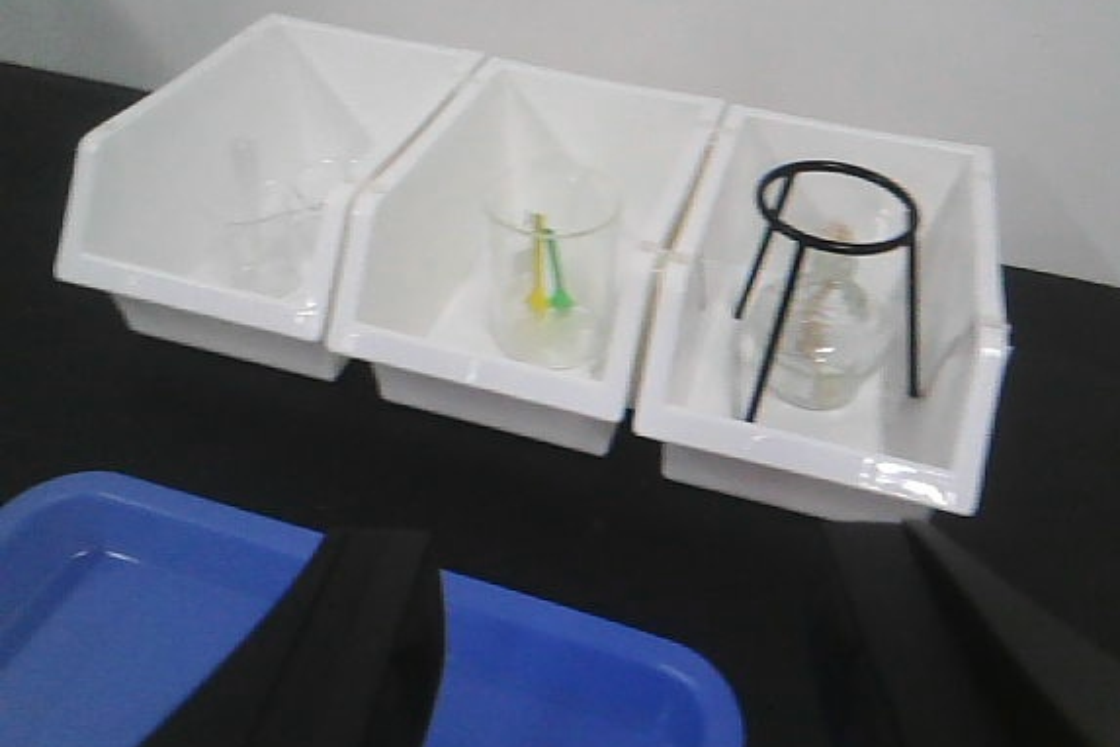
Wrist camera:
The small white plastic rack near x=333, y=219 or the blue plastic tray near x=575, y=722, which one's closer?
the blue plastic tray
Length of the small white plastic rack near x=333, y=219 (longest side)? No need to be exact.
approximately 0.48 meters
